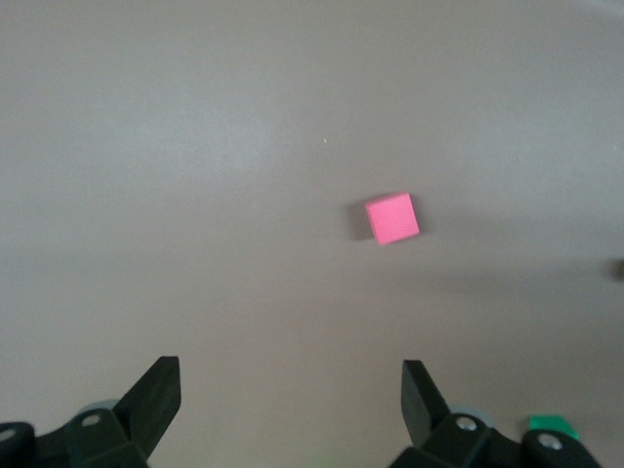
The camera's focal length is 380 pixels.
For the fingers to line up with the pink cube at (392, 217), the hand should shift 118 millimeters right.
The remaining forward travel before the fingers are even with the pink cube at (392, 217) is 375 millimeters.
The up/down move of the end effector in its own frame that lines it up with the pink cube at (392, 217) is 58 millimeters up.
